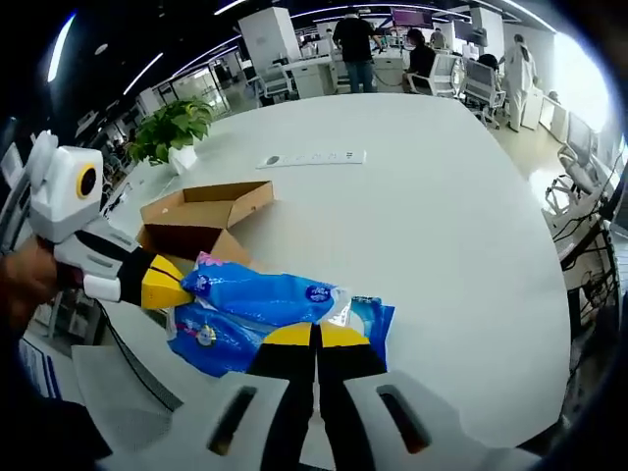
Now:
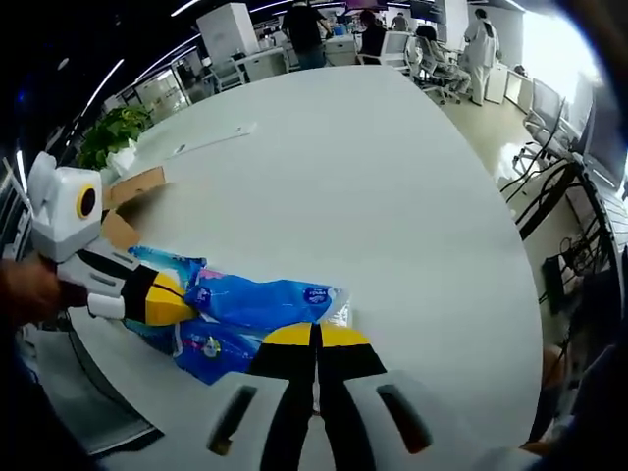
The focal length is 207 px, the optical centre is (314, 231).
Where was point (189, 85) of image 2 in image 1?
[226, 86]
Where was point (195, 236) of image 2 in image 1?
[348, 273]
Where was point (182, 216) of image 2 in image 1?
[317, 246]
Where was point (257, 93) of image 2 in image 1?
[341, 112]
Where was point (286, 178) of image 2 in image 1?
[427, 224]
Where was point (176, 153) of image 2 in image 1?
[266, 164]
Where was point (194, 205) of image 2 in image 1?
[331, 236]
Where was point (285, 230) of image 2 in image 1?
[441, 275]
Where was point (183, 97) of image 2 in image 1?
[220, 97]
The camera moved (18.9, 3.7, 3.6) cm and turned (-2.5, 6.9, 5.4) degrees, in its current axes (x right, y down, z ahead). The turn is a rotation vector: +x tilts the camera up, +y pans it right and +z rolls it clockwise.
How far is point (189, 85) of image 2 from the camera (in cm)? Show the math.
In image 1: (226, 86)
Lens distortion: too large to triangulate
Depth by eye ≈ 350.0 cm
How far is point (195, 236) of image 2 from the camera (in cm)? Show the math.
In image 1: (348, 273)
Lens distortion: too large to triangulate
Depth by eye ≈ 26.3 cm
